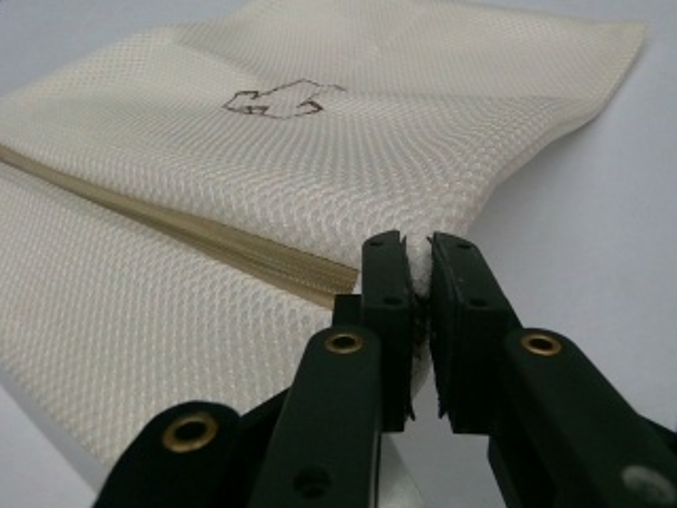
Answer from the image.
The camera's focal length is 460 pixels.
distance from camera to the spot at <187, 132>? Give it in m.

Around 0.229 m.

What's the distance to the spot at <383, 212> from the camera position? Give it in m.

It's roughly 0.127 m from the lens.

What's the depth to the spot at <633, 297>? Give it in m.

0.165 m from the camera.

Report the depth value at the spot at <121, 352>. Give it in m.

Roughly 0.166 m.

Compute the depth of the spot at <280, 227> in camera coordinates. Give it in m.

Looks like 0.148 m.

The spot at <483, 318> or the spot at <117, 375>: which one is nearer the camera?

The spot at <483, 318> is closer to the camera.

